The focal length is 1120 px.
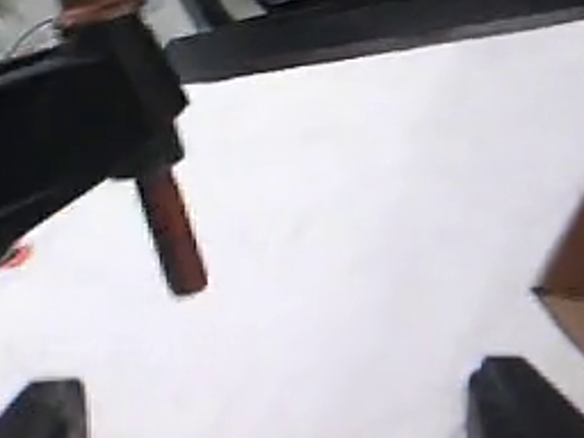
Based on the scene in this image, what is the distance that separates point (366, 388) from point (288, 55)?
0.347 metres

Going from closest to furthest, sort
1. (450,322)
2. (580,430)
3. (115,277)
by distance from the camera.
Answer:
(580,430) → (450,322) → (115,277)

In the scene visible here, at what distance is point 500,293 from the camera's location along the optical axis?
479 mm

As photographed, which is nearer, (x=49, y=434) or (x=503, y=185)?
(x=49, y=434)

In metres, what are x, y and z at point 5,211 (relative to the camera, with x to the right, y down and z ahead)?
(-0.063, -0.002, 0.248)

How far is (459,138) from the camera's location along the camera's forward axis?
0.567 metres

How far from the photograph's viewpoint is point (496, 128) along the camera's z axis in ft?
1.809

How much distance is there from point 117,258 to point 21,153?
0.504m

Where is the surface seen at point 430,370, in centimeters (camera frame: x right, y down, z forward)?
(5.8, 6.3, 47.9)

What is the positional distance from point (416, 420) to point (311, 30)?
1.287ft

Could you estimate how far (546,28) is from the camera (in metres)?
0.573

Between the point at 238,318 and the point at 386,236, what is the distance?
3.73 inches

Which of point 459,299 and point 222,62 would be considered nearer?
point 459,299

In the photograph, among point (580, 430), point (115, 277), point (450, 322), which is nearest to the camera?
point (580, 430)

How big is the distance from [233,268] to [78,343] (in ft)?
0.435

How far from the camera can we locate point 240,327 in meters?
0.590

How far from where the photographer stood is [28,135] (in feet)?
0.800

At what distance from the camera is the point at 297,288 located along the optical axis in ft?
1.902

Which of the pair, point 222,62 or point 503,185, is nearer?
point 503,185

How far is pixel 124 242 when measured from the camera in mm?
755

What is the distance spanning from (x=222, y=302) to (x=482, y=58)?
0.193m

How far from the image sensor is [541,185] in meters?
0.502

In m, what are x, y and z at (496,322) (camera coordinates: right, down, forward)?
(0.084, 0.042, 0.471)
